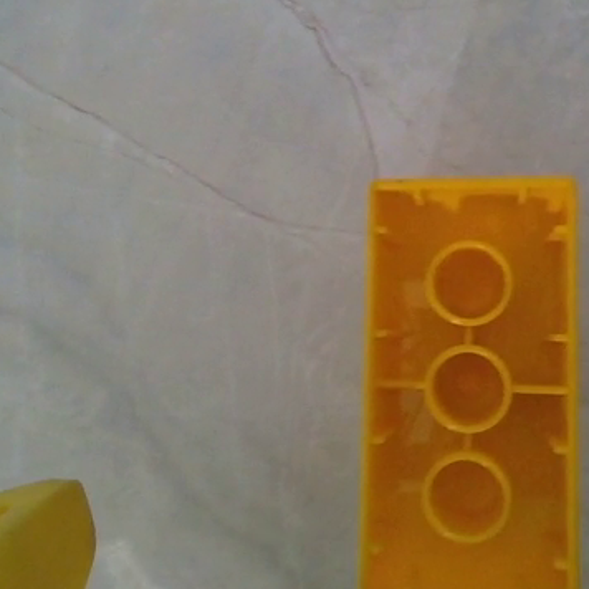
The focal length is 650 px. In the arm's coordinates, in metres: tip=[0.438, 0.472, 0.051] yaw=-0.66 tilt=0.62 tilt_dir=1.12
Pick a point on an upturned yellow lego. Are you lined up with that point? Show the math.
Upturned yellow lego: at (469, 439)
Where the gripper would land if it went straight down: (379, 503)
Error right in the picture: about 0.014 m
Error up in the picture: about 0.010 m
Picture right, in the arm's axes = (cos(yaw), sin(yaw)) = (cos(-0.66), sin(-0.66)) = (0.790, -0.613)
Picture up, in the arm's axes = (-sin(yaw), cos(yaw)) = (0.613, 0.790)
Move = error right * picture right + error up * picture up = 0.014 * (0.790, -0.613) + 0.010 * (0.613, 0.790) = (0.017, -0.001) m
Goal = tip + move = (0.438, 0.472) + (0.017, -0.001) = (0.455, 0.471) m
Length of the move = sqrt(0.017^2 + (-0.001)^2) = 0.017 m
Lined up (within 0.02 m)? 0.017 < 0.02, so yes
